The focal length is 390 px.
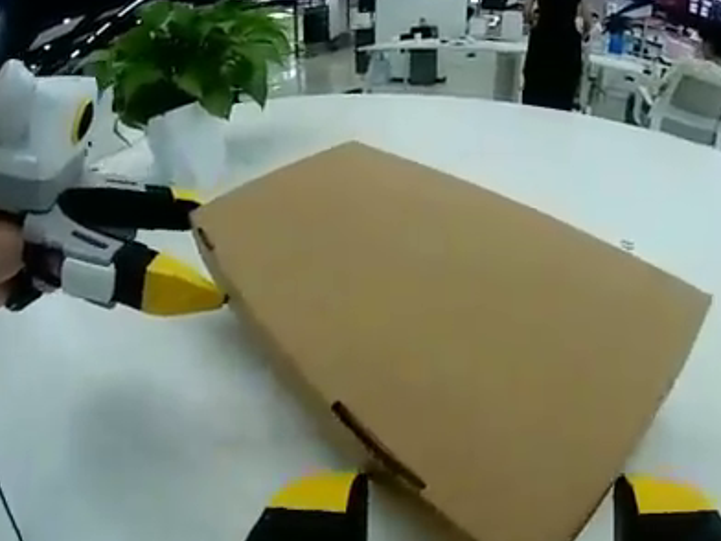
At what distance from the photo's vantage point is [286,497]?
94 millimetres

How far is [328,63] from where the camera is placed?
538.0 cm

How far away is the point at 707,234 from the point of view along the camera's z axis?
12.18 inches

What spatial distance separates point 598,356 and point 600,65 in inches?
115.44

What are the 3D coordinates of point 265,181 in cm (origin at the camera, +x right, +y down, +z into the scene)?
(-6.9, -6.2, 26.3)

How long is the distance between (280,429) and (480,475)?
0.514 feet

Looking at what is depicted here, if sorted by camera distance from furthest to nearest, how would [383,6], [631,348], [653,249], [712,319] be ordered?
[383,6] > [653,249] > [712,319] > [631,348]

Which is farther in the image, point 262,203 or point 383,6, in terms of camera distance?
point 383,6

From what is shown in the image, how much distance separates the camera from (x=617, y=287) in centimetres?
12.9

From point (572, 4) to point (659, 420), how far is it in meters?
2.598

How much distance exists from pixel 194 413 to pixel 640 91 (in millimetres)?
2667

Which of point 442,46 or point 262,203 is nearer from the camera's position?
point 262,203

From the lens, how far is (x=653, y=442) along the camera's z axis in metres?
0.157

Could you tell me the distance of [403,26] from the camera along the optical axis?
15.171ft

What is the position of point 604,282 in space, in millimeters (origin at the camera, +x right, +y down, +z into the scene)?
(96, 4, 132)

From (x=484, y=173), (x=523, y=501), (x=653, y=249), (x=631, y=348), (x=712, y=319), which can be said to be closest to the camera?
(x=523, y=501)

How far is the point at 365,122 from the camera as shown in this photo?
2.380 ft

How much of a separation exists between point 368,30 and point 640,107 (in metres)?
4.333

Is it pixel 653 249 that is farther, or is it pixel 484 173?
pixel 484 173

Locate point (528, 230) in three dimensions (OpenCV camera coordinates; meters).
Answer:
(0.077, -0.020, 0.168)

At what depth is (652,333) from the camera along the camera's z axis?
10.8 centimetres

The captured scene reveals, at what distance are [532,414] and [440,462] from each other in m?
0.031

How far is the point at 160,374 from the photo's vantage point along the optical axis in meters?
0.268
